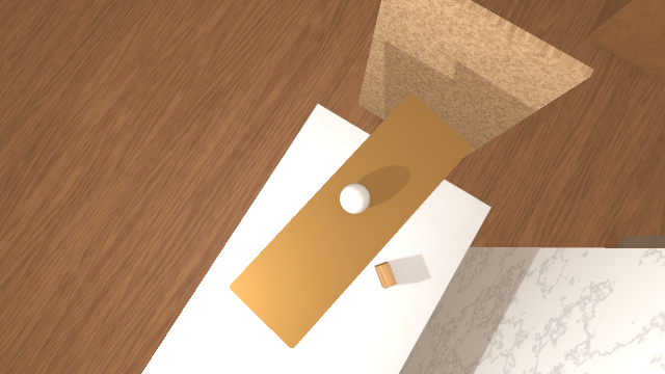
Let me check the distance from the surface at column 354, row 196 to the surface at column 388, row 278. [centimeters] 20.4 cm
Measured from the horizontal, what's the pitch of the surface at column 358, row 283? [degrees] 1 deg
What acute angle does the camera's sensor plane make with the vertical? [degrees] 81 deg
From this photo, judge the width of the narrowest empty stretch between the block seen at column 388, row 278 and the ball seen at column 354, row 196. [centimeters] 13.1 cm
